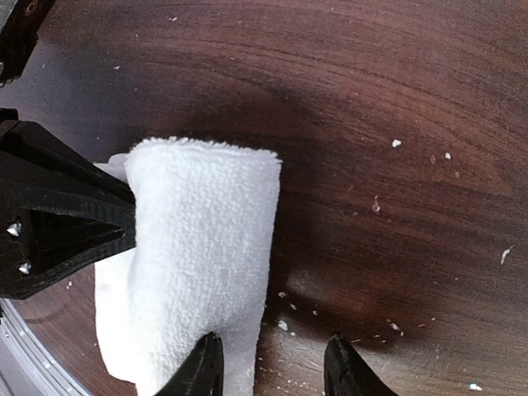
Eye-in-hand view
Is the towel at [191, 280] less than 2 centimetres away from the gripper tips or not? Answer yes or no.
no
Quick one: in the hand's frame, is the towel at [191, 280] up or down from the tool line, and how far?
2.7 centimetres up
